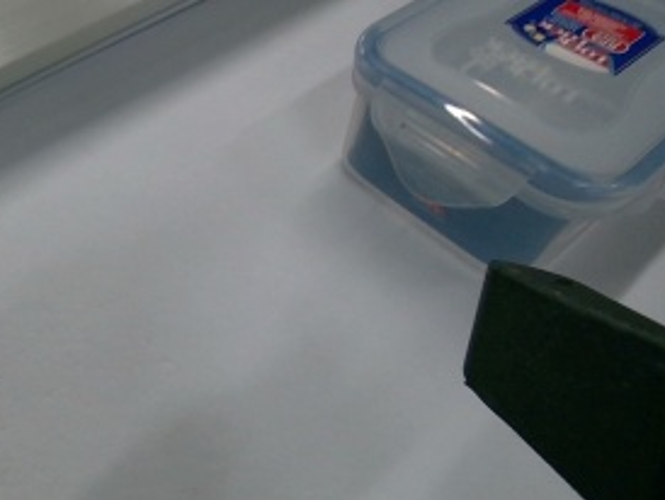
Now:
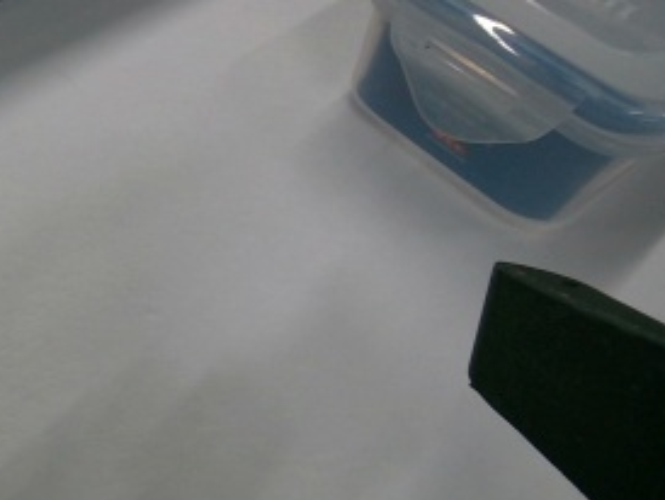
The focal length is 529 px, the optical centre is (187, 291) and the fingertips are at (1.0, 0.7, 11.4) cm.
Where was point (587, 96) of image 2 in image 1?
[538, 170]
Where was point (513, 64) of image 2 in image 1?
[473, 142]
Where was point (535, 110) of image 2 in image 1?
[495, 180]
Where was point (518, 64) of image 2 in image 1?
[477, 142]
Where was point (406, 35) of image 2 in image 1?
[384, 116]
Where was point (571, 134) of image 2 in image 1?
[529, 201]
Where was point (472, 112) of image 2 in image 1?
[444, 181]
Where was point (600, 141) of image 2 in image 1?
[555, 208]
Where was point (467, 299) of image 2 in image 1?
[450, 342]
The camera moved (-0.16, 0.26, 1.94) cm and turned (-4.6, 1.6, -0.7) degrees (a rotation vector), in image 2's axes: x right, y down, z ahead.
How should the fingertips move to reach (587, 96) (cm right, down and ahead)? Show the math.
Match in image 1: (538, 170)
Lens distortion: small
Without the rotation = (538, 170) rotated by (4.6, -1.6, 0.7) degrees = (526, 131)
Shift in x = 526 - 587 = -61 px
Pixels from centre = 526 - 187 = 339 px
Depth = (focal length * move right - pixels from centre * move ahead) / shift = (529 * (-0.16) - 339 * 1.94) / (-61) = (-84.64 - 657.66) / (-61) = -742.3 / (-61) = 12.2 cm
Right of the camera ~ 9.4 cm
Down from the camera ~ -4.6 cm
Offset = (right, down, depth) - fingertips = (9.4, -4.6, 12.2) - (1.0, 0.7, 11.4) = (8.4, -5.3, 0.8) cm
Between the fingers? no
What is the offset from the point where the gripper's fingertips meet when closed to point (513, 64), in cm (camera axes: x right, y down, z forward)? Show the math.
Match in image 1: (473, 142)
Lens distortion: small
Without the rotation = (473, 142) rotated by (4.6, -1.6, 0.7) degrees = (463, 101)
Shift in x = 463 - 513 = -50 px
Pixels from centre = 463 - 187 = 276 px
Depth = (focal length * move right - pixels from centre * move ahead) / shift = (529 * (-0.16) - 276 * 1.94) / (-50) = (-84.64 - 535.44) / (-50) = -620.08 / (-50) = 12.4 cm
Right of the camera = (x - centre x) * depth / focal length = (513 - 187) * 12.4 / 529 = 7.6 cm
Down from the camera = (y - centre y) * depth / focal length = (64 - 291) * 12.4 / 529 = -5.3 cm
Offset = (right, down, depth) - fingertips = (7.6, -5.3, 12.4) - (1.0, 0.7, 11.4) = (6.6, -6.0, 1.0) cm
Between the fingers? no
